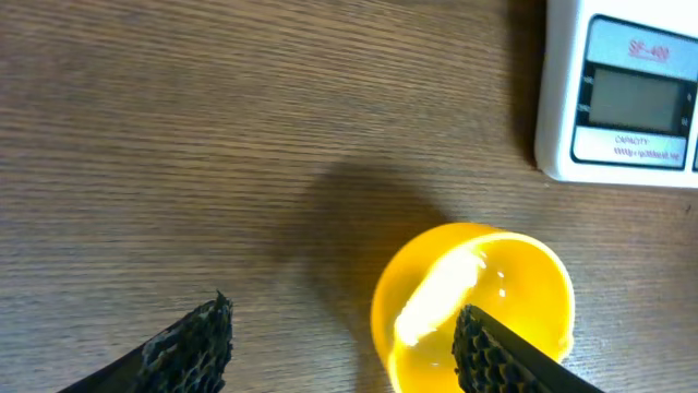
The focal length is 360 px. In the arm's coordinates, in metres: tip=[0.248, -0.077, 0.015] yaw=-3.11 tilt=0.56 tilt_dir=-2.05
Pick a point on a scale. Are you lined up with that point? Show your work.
Scale: at (616, 132)
Going straight down, the gripper lands at: (322, 296)
Gap right in the picture ~ 0.118 m
Gap up in the picture ~ 0.062 m
Picture right, in the arm's axes = (cos(yaw), sin(yaw)) = (cos(-3.11), sin(-3.11)) = (-1.000, -0.032)
Picture up, in the arm's axes = (-sin(yaw), cos(yaw)) = (0.032, -1.000)
Move = gap right * picture right + gap up * picture up = 0.118 * (-1.000, -0.032) + 0.062 * (0.032, -1.000) = (-0.116, -0.066) m
Target = tip + move = (0.248, -0.077) + (-0.116, -0.066) = (0.132, -0.143) m
Distance to move = sqrt((-0.116)**2 + (-0.066)**2) = 0.133 m
Lined up (within 0.02 m)? 0.133 >= 0.02, so no
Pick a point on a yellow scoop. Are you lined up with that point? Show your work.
Yellow scoop: at (473, 263)
Going straight down, the gripper lands at: (322, 296)
Gap right in the picture ~ 0.052 m
Gap up in the picture ~ 0.011 m
Picture right, in the arm's axes = (cos(yaw), sin(yaw)) = (cos(-3.11), sin(-3.11)) = (-1.000, -0.032)
Picture up, in the arm's axes = (-sin(yaw), cos(yaw)) = (0.032, -1.000)
Move = gap right * picture right + gap up * picture up = 0.052 * (-1.000, -0.032) + 0.011 * (0.032, -1.000) = (-0.052, -0.013) m
Target = tip + move = (0.248, -0.077) + (-0.052, -0.013) = (0.196, -0.090) m
Distance to move = sqrt((-0.052)**2 + (-0.013)**2) = 0.054 m
Lined up (within 0.02 m)? 0.054 >= 0.02, so no
